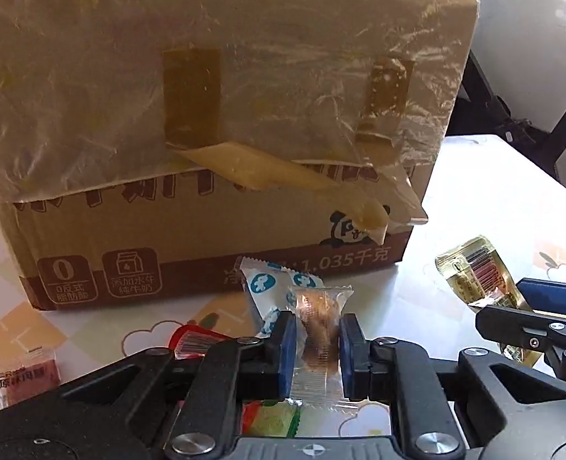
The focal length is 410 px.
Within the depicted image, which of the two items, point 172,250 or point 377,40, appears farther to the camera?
point 172,250

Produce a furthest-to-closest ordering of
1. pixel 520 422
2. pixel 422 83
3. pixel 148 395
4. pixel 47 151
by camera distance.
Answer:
pixel 422 83 → pixel 47 151 → pixel 148 395 → pixel 520 422

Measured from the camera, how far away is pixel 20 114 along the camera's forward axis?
16.3cm

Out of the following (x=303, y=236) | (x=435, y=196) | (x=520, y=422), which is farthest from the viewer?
(x=435, y=196)

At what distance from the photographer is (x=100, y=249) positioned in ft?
0.745

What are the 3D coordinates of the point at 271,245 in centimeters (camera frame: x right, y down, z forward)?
(-0.8, 1.0, 26.5)

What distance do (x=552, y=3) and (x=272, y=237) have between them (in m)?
1.287

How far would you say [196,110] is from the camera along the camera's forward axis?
7.53 inches

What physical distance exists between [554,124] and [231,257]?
120.0cm

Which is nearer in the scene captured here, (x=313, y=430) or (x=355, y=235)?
(x=313, y=430)

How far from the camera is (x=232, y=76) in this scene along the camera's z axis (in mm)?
186

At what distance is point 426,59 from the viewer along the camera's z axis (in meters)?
0.211

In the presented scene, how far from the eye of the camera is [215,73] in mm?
183

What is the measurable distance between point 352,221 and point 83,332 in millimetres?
191

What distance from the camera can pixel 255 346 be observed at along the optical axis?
0.108 m

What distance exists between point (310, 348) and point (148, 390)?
0.062 m

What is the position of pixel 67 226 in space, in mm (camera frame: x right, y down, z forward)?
(-121, -1, 211)

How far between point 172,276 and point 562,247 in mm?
374

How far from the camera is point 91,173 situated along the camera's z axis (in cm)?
19.4

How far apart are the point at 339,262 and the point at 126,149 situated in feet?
0.551

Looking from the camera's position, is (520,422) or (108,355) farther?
(108,355)

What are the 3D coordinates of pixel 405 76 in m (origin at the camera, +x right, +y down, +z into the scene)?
(0.068, -0.086, 0.214)

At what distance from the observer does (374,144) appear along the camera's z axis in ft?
0.770
